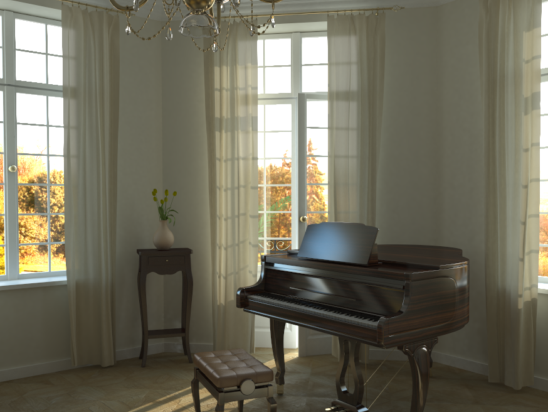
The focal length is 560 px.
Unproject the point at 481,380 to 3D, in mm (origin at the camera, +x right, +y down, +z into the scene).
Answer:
(1839, 1547, 4952)

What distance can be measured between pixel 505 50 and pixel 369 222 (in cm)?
190

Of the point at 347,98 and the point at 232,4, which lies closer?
the point at 232,4

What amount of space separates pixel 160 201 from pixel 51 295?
1.36 meters

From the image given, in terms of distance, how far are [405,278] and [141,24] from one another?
12.8 ft

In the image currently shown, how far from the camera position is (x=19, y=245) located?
5.26m

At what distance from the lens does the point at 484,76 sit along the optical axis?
16.1 ft

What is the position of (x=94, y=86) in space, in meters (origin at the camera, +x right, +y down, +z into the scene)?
(-1.69, -1.12, 5.22)

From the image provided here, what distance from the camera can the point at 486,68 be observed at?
16.1 ft

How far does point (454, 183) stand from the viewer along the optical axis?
5.38 m

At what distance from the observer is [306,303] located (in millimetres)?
4010

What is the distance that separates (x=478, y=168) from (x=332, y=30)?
1.92 m

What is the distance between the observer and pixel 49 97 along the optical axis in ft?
17.9

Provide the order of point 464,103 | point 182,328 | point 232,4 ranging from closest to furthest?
point 232,4
point 464,103
point 182,328

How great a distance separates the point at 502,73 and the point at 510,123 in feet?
1.43

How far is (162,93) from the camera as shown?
19.2 feet

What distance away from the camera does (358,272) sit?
3.71 metres

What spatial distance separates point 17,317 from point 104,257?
928mm

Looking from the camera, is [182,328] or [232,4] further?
[182,328]

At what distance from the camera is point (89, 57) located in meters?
5.19

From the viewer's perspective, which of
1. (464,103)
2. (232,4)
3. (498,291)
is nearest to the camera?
(232,4)

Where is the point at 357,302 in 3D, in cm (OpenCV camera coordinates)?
(55, 64, 371)
